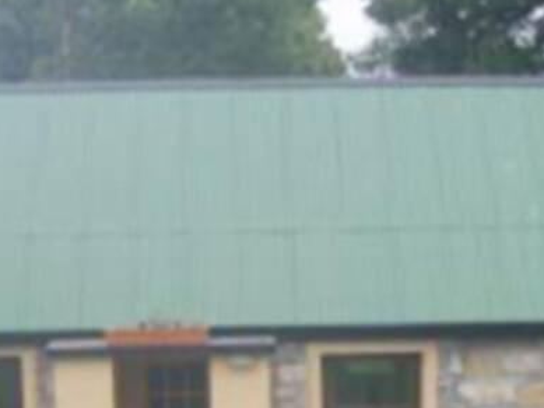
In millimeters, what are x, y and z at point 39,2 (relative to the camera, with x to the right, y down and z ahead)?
(-5244, -4563, 37209)

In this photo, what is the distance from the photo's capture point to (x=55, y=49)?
121ft

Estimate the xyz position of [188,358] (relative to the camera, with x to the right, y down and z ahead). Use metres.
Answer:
(-0.79, 1.46, 15.39)

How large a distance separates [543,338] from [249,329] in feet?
9.04

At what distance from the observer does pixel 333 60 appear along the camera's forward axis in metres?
41.4

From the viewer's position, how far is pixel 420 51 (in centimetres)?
2996

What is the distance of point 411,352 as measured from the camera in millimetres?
15227

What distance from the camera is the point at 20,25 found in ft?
123

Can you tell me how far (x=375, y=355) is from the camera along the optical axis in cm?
1528

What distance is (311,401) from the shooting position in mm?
15188

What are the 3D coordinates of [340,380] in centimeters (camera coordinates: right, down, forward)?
(65, 168, 1538)

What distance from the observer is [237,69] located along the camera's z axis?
34.0 metres

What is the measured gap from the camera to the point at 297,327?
49.5 feet
